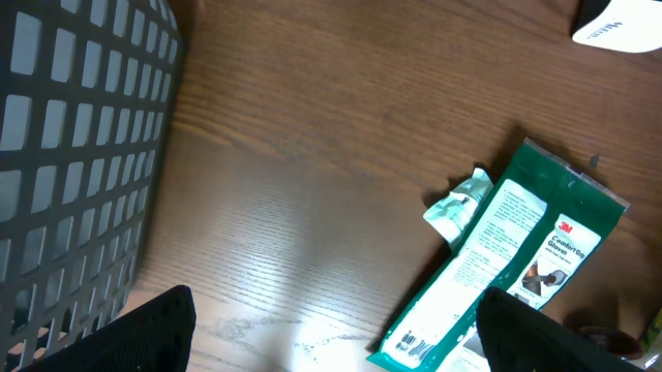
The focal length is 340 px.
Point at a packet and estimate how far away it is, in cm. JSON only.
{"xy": [449, 215], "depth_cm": 35.6}
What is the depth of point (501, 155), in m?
0.37
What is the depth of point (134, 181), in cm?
29.5
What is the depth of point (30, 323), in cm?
20.5
